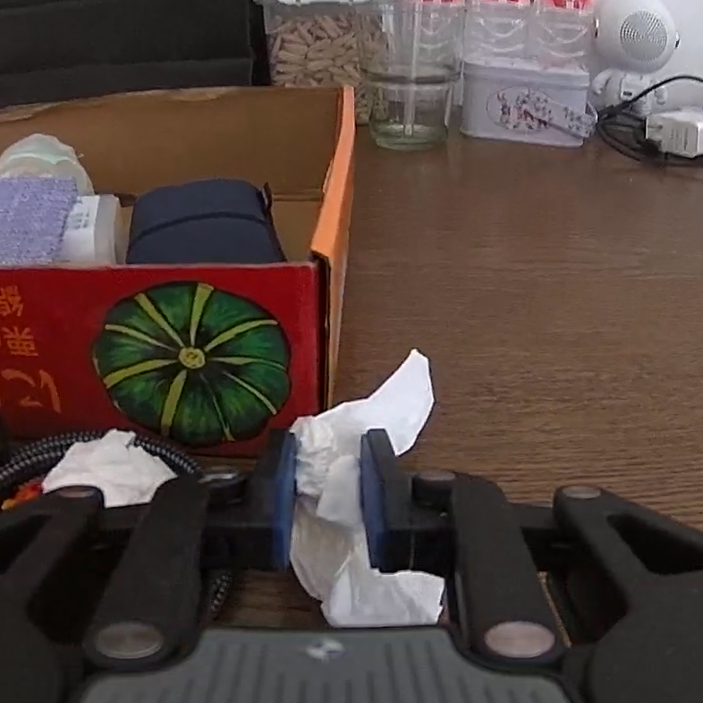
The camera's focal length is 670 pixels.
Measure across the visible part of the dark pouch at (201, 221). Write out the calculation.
Actual span ≈ 6.9 cm
Endpoints: (131, 222), (272, 221)
Apparent span = √((272 − 131)² + (222 − 221)²) = 141 px
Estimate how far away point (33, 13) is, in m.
0.53
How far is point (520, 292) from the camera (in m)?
0.31
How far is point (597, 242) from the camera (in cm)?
35.3
